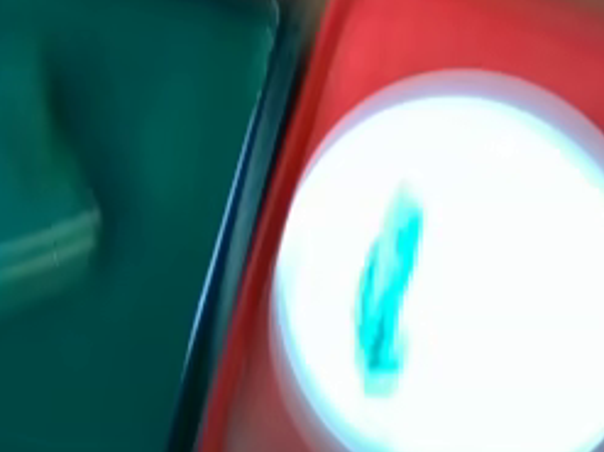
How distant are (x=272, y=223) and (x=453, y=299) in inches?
3.79

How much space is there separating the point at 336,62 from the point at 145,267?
0.454 feet

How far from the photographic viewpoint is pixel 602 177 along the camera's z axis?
411mm

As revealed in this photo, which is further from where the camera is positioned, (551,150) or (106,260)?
(551,150)

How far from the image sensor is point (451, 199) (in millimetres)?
397

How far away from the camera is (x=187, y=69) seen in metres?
0.380

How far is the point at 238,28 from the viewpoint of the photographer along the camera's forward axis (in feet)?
1.273

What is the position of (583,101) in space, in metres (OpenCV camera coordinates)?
(0.150, -0.067, 0.423)

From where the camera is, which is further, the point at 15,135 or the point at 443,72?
the point at 443,72

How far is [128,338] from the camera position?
1.175 feet

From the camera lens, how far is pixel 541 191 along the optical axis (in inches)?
15.90

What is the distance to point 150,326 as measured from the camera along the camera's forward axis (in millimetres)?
360

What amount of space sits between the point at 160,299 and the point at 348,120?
0.126 m

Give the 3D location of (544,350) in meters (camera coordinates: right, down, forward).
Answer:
(0.119, 0.060, 0.398)

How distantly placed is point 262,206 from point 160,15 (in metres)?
0.106

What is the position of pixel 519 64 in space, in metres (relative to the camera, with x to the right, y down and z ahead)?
(0.115, -0.086, 0.418)

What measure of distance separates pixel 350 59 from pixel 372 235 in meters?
0.090

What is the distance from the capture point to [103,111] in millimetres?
369

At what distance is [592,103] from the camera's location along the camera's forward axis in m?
0.424

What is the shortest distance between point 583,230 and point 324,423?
16.3 centimetres
